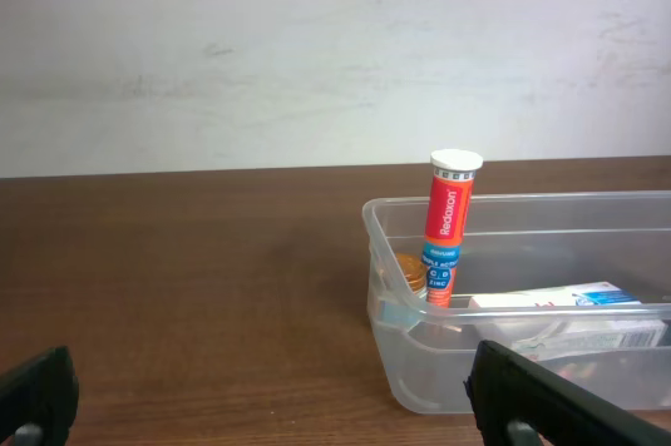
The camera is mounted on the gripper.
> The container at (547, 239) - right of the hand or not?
Yes.
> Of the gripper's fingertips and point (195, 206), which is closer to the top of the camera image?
Point (195, 206).
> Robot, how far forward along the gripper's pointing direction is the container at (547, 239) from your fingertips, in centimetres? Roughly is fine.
Approximately 22 centimetres.
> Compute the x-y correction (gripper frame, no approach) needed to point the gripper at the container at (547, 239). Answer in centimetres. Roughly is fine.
Right by 22 centimetres and down by 8 centimetres.
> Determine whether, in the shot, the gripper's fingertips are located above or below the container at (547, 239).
Below.
